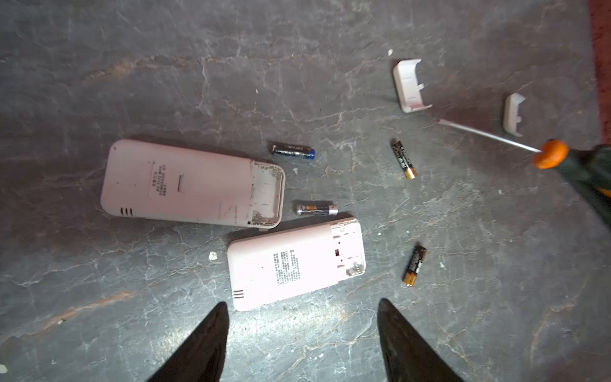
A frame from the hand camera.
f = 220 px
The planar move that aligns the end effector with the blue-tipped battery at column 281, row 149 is 1.8 cm left and 2.9 cm up.
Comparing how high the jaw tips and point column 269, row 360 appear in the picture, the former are higher.
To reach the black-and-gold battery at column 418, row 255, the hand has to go right.
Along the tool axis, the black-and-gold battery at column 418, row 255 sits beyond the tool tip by 12.1 cm.
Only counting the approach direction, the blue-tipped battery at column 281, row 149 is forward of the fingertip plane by 13.4 cm.
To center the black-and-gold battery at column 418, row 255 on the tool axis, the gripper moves 13.2 cm right and 8.1 cm down.
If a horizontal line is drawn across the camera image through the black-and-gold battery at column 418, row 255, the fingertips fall below it.
